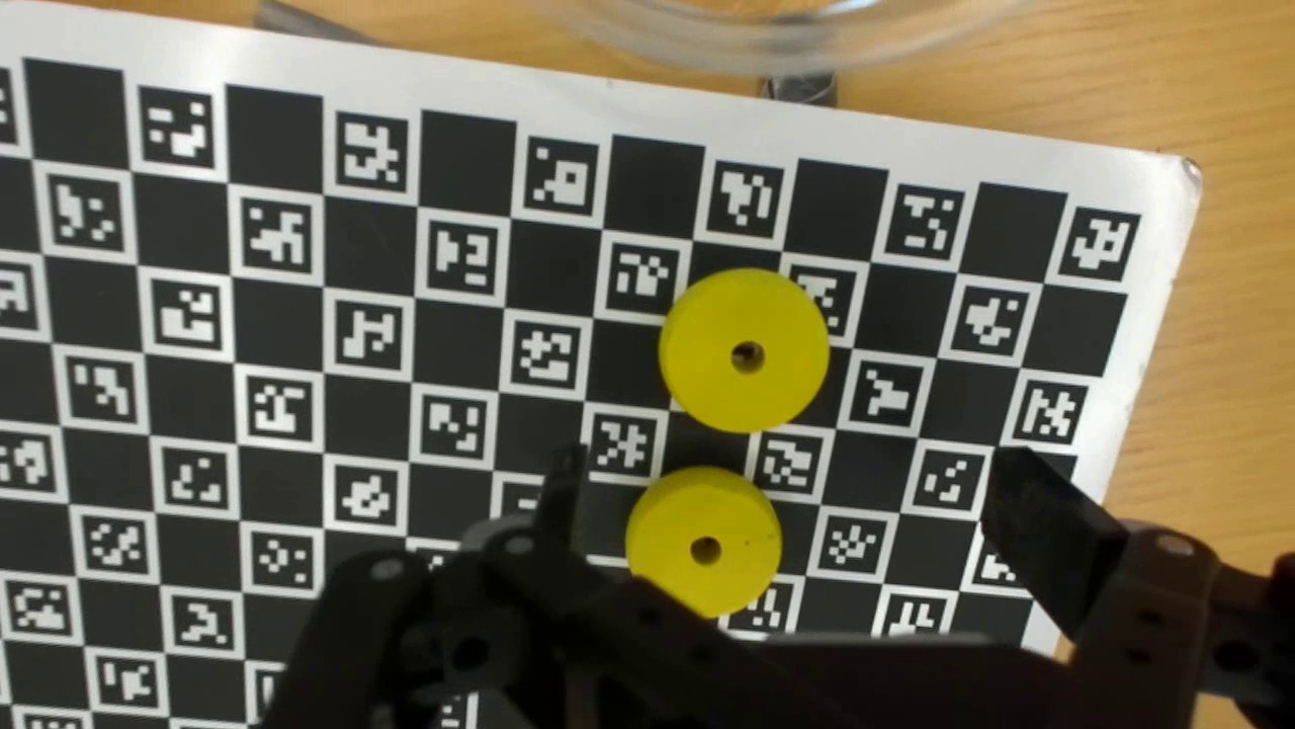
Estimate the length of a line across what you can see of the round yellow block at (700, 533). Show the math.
Physical span ≈ 3.6 cm
Endpoints: (641, 497), (772, 576)
Apparent span = √((772 − 641)² + (576 − 497)²) = 153 px
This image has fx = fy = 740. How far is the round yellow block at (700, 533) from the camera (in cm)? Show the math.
Depth = focal length × physical span ÷ apparent span = 740 × 3.6 ÷ 153 = 17.4 cm
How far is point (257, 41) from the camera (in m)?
0.150
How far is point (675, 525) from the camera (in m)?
0.171
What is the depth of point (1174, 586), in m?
0.103
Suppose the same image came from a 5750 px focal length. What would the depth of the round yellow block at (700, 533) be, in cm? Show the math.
Depth = focal length × physical span ÷ apparent span = 5750 × 3.6 ÷ 153 = 135.3 cm
